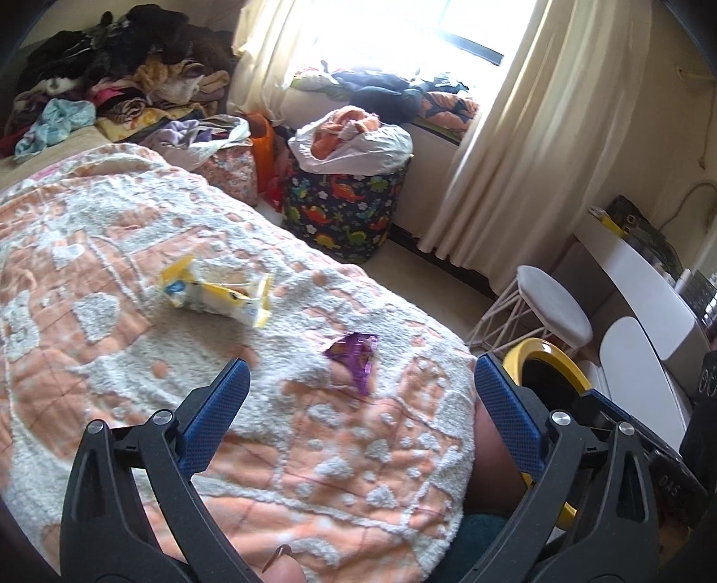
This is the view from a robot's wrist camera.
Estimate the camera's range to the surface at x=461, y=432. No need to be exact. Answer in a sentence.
The distance between the lens and the surface at x=461, y=432 is 23 cm.
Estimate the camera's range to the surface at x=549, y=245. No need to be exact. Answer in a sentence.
The distance between the lens and the surface at x=549, y=245 is 107 cm.
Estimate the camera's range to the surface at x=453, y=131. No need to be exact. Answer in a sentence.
The distance between the lens and the surface at x=453, y=131 is 112 cm.
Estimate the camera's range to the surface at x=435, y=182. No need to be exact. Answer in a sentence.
The distance between the lens and the surface at x=435, y=182 is 123 cm.
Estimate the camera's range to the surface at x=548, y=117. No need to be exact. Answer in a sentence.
The distance between the lens and the surface at x=548, y=117 is 81 cm.
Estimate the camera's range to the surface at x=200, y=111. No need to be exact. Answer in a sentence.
The distance between the lens and the surface at x=200, y=111 is 113 cm.
